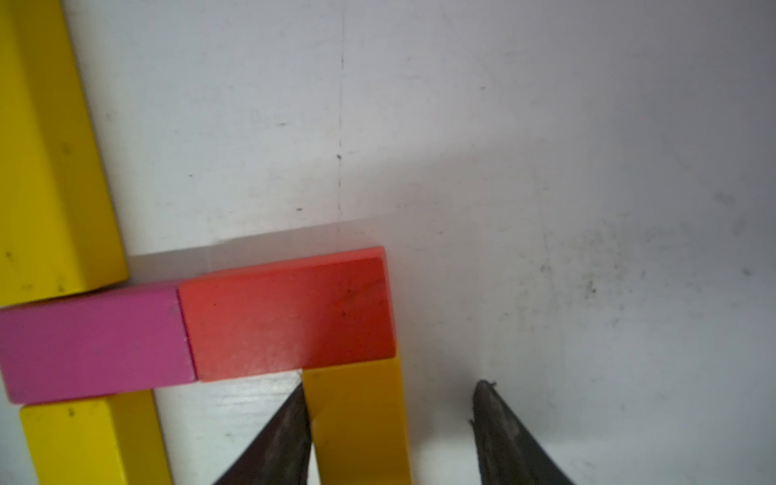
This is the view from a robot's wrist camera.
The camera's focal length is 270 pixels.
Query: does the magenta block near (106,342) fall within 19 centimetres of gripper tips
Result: yes
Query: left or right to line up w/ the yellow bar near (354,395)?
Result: left
